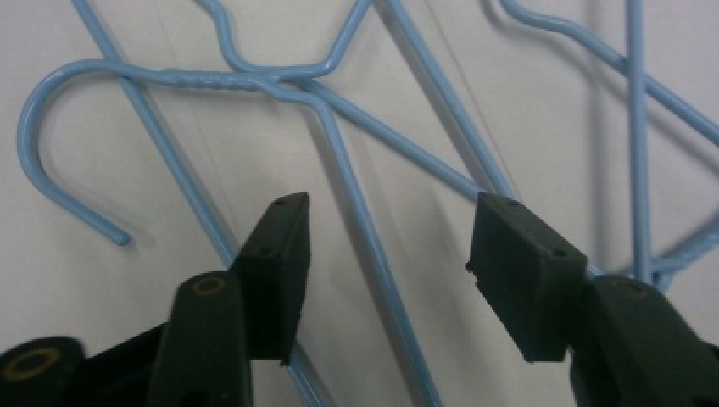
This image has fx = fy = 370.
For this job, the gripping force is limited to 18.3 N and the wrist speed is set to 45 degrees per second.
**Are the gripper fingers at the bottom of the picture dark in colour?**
Yes, the gripper fingers are dark in colour.

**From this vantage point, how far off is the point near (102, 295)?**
11.9 centimetres

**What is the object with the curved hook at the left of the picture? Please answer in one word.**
Hanger

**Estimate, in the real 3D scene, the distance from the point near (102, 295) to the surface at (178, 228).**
3.2 centimetres

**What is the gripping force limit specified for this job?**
The gripping force limit is 18.3 N.

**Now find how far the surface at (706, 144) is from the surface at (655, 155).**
1.9 centimetres

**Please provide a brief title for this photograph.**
Blue wire items beneath a gripper

